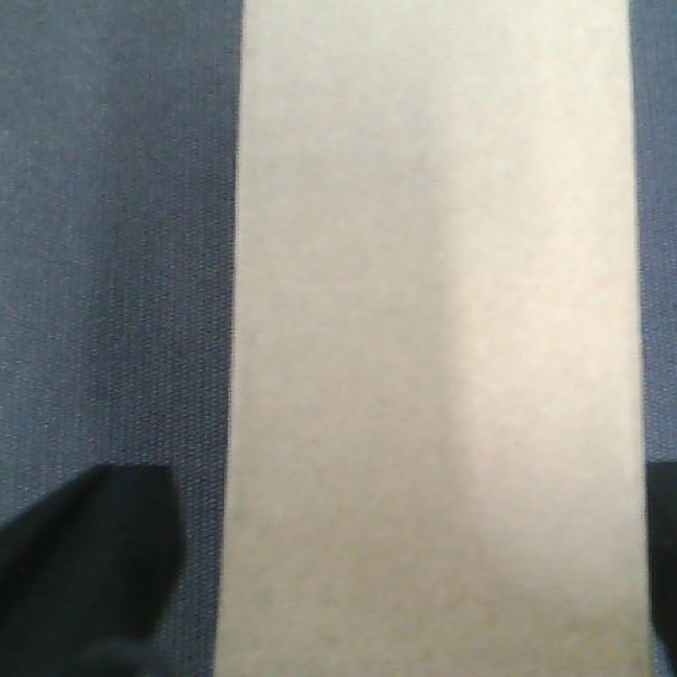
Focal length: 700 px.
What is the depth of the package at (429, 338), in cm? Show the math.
Physical size ≈ 4.8 cm
Endpoints: (233, 338), (639, 338)
Size in the image = 639 − 233 = 406 px
Distance = focal length × physical size / size in the image = 700 × 4.8 / 406 = 8.3 cm
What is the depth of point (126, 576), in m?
0.08
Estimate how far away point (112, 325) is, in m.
0.24
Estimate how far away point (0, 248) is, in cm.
24.0
